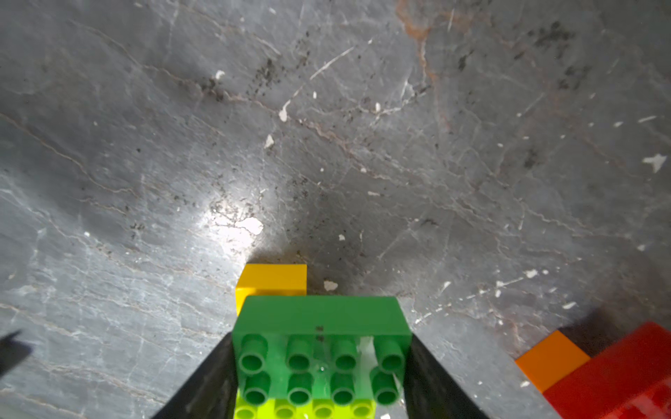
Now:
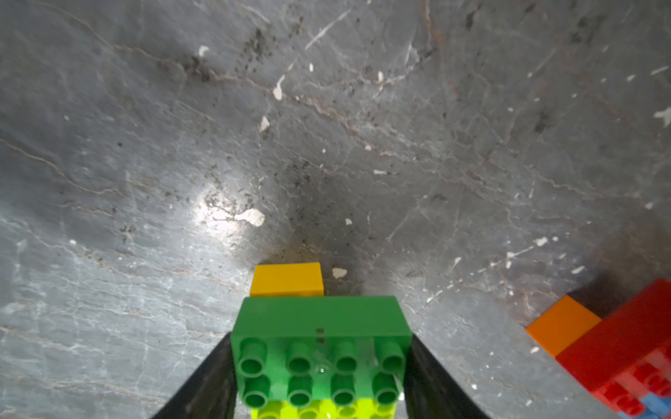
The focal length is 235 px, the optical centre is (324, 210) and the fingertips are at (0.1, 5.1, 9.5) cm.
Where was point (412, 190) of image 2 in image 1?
[404, 213]
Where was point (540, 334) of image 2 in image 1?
[529, 368]
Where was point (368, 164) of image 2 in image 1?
[363, 185]
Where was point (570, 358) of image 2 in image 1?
[558, 395]
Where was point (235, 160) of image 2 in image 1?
[240, 172]
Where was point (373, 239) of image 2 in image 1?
[364, 256]
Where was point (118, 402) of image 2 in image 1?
[110, 392]
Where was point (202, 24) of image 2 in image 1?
[221, 52]
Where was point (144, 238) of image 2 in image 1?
[151, 236]
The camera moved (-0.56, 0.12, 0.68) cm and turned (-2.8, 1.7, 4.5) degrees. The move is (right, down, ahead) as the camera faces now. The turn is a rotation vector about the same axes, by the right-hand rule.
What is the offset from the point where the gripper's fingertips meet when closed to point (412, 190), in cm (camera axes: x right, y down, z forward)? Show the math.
Same point in image 1: (404, 213)
Lens distortion: small
With the camera's turn undone = (404, 213) rotated by (2.8, -1.7, -4.5) degrees = (396, 196)
Disparity in x = 396 − 412 = -16 px
Pixels from centre = 396 − 324 = 72 px
Depth = (focal length × move right − pixels from centre × move ahead) ÷ disparity = (235 × (-0.56) − 72 × 0.68) ÷ (-16) = (-131.6 − 48.96) ÷ (-16) = -180.56 ÷ (-16) = 11.3 cm
Right of the camera = (x − centre x) × depth ÷ focal length = (412 − 324) × 11.3 ÷ 235 = 4.2 cm
Down from the camera = (y − centre y) × depth ÷ focal length = (190 − 210) × 11.3 ÷ 235 = -1.0 cm
From the fingertips = (right, down, depth) − fingertips = (4.2, -1.0, 11.3) − (0.1, 5.1, 9.5) = (4.1, -6.1, 1.8) cm
Would the fingertips close on that exact spot? no
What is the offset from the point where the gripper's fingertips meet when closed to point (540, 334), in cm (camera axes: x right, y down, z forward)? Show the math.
Same point in image 1: (529, 368)
Lens distortion: small
With the camera's turn undone = (529, 368) rotated by (2.8, -1.7, -4.5) degrees = (522, 333)
Disparity in x = 522 − 540 = -18 px
Pixels from centre = 522 − 324 = 198 px
Depth = (focal length × move right − pixels from centre × move ahead) ÷ disparity = (235 × (-0.56) − 198 × 0.68) ÷ (-18) = (-131.6 − 134.64) ÷ (-18) = -266.24 ÷ (-18) = 14.8 cm
Right of the camera ≈ 13.7 cm
Down from the camera ≈ 7.3 cm
From the fingertips = (right, down, depth) − fingertips = (13.7, 7.3, 14.8) − (0.1, 5.1, 9.5) = (13.6, 2.2, 5.3) cm
Would the fingertips close on that exact spot? no
